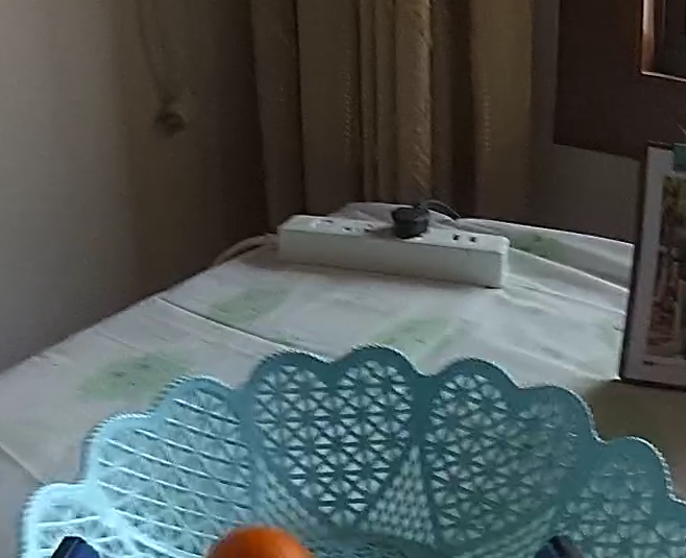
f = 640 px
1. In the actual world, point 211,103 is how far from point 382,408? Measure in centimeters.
About 66.5 cm.
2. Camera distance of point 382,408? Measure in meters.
About 0.267 m.
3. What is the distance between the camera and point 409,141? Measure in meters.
About 0.767 m.
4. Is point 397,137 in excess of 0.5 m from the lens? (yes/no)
Yes.
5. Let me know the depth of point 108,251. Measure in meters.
About 0.755 m.
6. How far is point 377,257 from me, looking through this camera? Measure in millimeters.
About 508 mm.
